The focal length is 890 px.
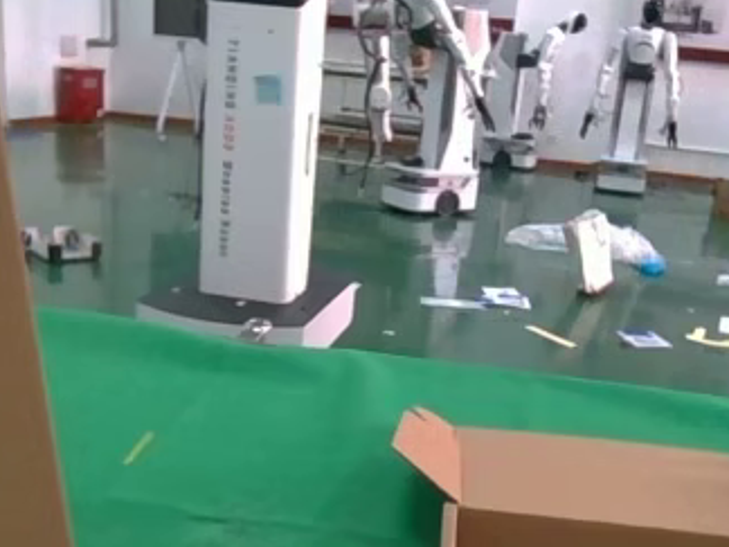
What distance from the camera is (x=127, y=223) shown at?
421.0 cm

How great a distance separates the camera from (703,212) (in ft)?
19.855

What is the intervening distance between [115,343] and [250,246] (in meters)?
1.747

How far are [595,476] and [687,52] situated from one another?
20.710ft

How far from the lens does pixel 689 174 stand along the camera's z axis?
639.7 centimetres

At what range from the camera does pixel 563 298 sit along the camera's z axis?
148.91 inches

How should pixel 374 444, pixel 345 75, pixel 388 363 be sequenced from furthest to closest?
pixel 345 75
pixel 388 363
pixel 374 444

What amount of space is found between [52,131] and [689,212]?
452.9 centimetres

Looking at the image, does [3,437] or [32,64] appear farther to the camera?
[32,64]

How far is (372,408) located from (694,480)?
26.2cm

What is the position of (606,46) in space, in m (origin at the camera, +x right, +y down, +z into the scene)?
(1.716, -1.599, 6.375)

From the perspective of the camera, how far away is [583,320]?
351.5 cm

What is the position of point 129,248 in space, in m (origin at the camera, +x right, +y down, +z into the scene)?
(-0.992, -0.099, 3.785)

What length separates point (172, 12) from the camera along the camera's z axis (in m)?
6.450

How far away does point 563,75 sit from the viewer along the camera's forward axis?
6.468 m

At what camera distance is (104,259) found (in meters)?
3.612

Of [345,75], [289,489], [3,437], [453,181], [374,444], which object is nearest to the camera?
[3,437]

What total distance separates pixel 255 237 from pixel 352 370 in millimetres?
1787

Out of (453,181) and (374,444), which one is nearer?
(374,444)

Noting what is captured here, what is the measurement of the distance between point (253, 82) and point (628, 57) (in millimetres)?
4283

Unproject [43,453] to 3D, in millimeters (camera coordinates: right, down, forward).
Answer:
(-134, 75, 365)

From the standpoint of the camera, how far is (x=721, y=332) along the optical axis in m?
3.461
